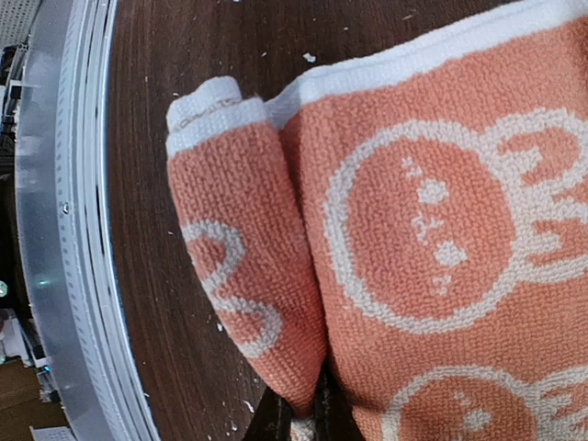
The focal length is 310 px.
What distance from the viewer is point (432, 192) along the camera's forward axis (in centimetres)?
6.5

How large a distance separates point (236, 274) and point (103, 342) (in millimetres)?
221

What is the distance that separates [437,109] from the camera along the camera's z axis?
0.062 meters

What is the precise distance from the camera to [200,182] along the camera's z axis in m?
0.070

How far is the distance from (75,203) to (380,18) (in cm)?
24.8

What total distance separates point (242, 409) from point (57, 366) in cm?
51.1

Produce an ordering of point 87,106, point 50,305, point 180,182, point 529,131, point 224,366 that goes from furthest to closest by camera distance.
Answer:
point 50,305 → point 87,106 → point 224,366 → point 180,182 → point 529,131

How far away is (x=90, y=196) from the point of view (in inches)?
7.51

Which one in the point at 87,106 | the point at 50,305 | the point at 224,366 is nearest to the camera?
the point at 224,366

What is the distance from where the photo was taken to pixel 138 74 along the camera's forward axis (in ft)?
0.483

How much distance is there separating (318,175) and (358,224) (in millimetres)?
15

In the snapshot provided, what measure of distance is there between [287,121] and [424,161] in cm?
3.5

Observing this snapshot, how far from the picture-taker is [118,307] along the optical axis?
0.597 feet

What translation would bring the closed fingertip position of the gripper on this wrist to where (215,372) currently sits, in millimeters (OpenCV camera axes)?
(-41, 18, 40)

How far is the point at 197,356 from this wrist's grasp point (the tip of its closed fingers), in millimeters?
69

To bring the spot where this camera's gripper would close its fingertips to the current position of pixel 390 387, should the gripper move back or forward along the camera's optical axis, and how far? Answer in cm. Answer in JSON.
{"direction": "back", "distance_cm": 2.1}

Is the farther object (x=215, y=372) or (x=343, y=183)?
(x=215, y=372)

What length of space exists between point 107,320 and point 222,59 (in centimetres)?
20.2

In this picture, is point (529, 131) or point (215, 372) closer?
point (529, 131)

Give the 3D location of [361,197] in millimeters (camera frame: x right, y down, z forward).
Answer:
(15, -5, 71)

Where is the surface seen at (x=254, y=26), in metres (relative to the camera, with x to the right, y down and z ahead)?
(-0.016, -0.072, 0.101)

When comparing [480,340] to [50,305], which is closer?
[480,340]

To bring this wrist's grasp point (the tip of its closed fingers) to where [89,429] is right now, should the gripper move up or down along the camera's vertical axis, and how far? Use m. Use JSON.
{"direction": "down", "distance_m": 0.293}

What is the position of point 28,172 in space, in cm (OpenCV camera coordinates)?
(-41.0, -7.0, 34.6)

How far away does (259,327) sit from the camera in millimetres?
73

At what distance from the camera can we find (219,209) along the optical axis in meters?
0.070

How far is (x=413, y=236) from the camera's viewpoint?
6.7 cm
